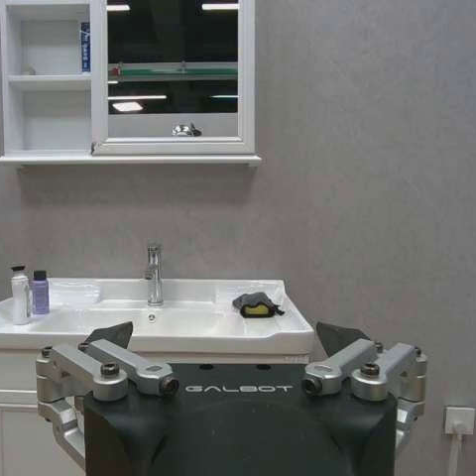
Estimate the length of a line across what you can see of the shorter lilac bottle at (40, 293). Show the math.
Actual size ≈ 12.6 cm
Endpoints: (39, 270), (41, 314)
Size in the image = √((41 - 39)² + (314 - 270)²) = 44 px
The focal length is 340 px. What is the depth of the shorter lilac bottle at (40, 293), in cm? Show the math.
Distance from the camera = focal length × actual size / size in the image = 340 × 12.6 / 44 = 97.4 cm
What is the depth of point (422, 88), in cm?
105.0
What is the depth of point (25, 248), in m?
1.122
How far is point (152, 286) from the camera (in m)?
1.041
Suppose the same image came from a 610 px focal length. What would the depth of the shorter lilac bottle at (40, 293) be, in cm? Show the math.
Distance from the camera = focal length × actual size / size in the image = 610 × 12.6 / 44 = 174.7 cm
